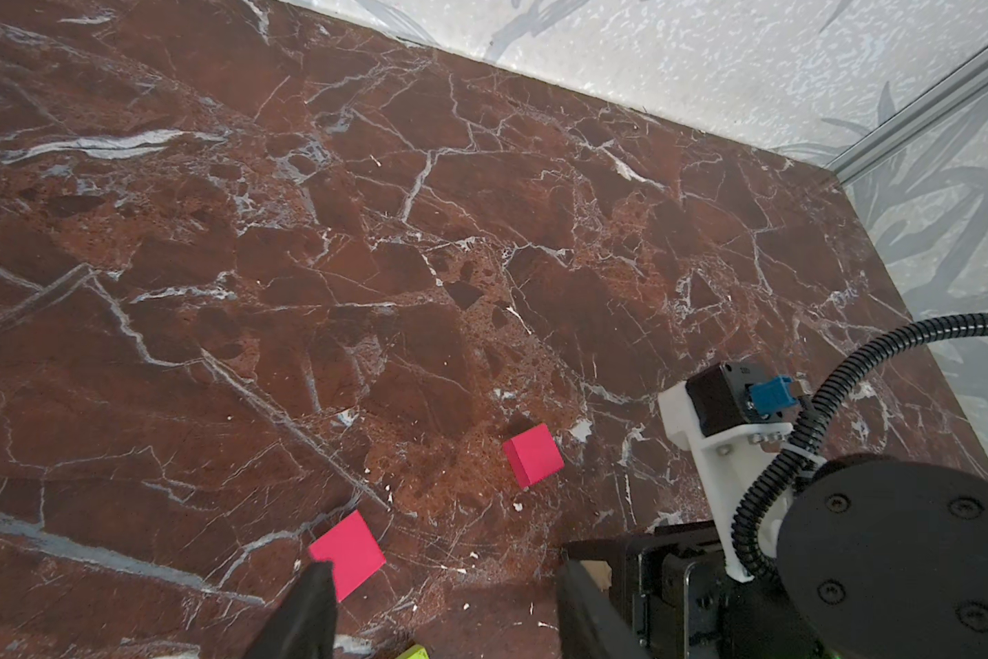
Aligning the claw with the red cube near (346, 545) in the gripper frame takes 5.3 cm to the left and 11.8 cm down.
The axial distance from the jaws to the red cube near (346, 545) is 11.0 cm.
